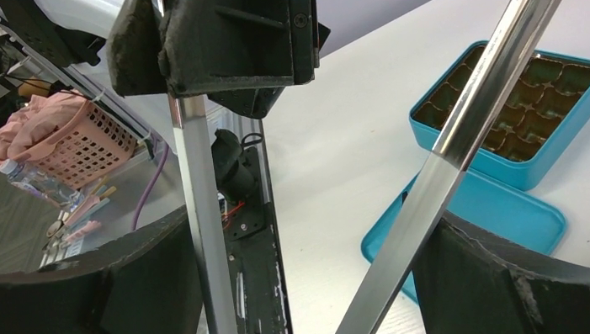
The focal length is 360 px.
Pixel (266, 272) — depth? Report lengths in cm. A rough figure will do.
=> Depth: 55 centimetres.
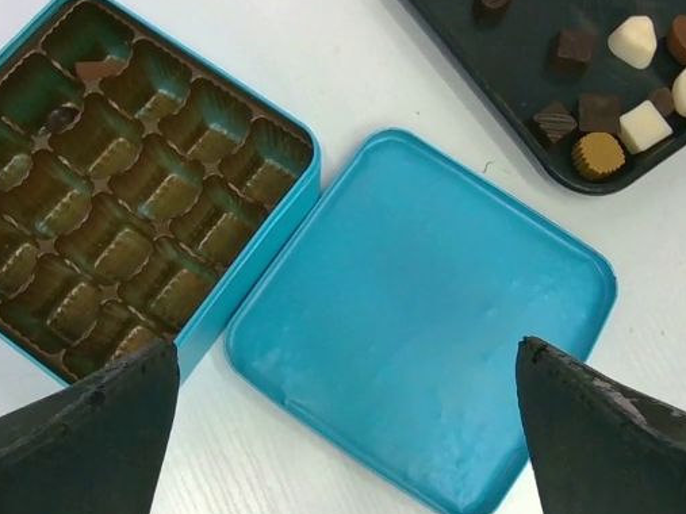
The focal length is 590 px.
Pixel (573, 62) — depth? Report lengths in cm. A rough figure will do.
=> Depth: 40 centimetres.
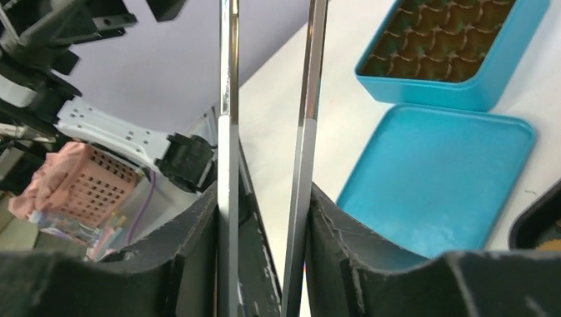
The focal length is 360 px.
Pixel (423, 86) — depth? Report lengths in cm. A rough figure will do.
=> Depth: 44 centimetres.
